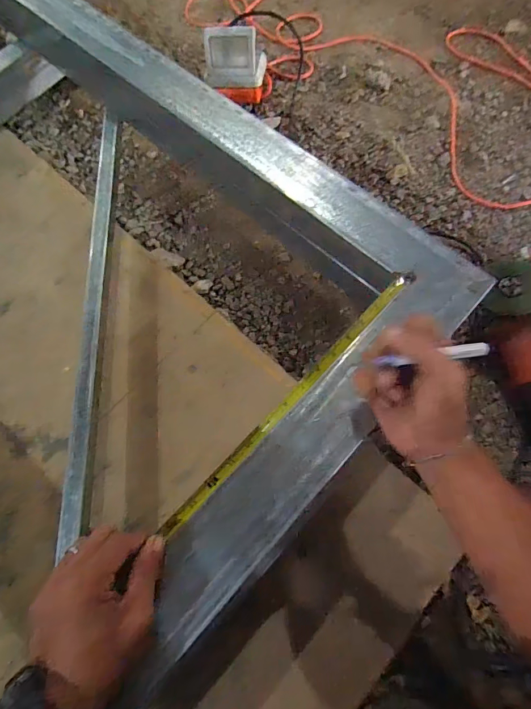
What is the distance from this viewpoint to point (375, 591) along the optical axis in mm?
488

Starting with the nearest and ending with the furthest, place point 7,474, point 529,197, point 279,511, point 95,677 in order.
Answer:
point 95,677
point 279,511
point 7,474
point 529,197

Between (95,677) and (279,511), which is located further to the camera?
(279,511)

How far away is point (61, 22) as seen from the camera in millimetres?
621

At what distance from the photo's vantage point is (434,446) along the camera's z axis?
320 mm

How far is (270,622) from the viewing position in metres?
0.475

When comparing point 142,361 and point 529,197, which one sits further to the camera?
point 529,197

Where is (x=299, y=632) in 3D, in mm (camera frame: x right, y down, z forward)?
(42, 342, 470)

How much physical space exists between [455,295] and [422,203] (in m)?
0.381

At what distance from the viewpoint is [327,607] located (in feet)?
1.574

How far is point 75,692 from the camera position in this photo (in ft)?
0.858

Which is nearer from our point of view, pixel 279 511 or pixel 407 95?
pixel 279 511

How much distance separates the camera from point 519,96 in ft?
2.718

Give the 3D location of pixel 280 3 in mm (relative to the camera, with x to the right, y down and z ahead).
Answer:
(38, -889, 967)

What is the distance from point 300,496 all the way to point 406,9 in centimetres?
118.1

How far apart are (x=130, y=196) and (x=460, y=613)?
871mm

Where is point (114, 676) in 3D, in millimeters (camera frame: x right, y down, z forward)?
(-111, 236, 280)

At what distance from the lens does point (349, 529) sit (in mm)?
509

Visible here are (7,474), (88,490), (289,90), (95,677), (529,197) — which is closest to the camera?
(95,677)

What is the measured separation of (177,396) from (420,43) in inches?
38.92

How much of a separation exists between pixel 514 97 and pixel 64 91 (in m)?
0.999

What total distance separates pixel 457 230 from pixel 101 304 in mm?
636

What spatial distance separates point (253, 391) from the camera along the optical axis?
0.579m
